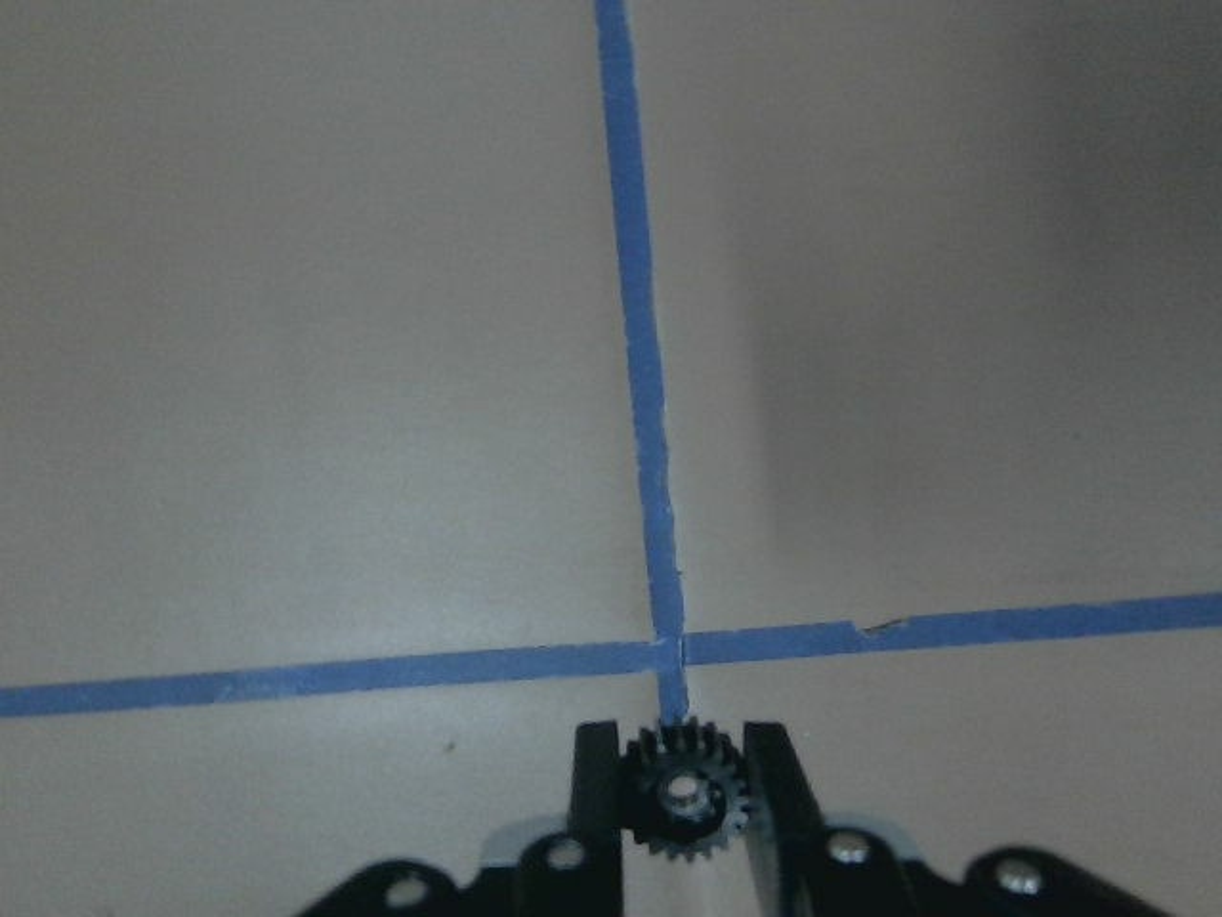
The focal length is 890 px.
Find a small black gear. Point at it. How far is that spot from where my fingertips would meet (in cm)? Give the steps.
Where the fingertips would meet: pixel (680, 778), depth: about 16.0 cm
Small black gear: pixel (684, 774), depth: about 14.0 cm
Ahead = object depth - fingertip depth = 14.0 - 16.0 = -2.0 cm
Right of the fingertips: about -0.1 cm
Down from the fingertips: about -0.8 cm
Total distance = sqrt(ahead^2 + right^2 + down^2) = sqrt((-2.0)^2 + (-0.1)^2 + (-0.8)^2) = 2.2 cm
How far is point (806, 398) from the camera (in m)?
0.262
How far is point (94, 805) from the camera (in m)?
0.284
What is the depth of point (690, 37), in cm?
25.8
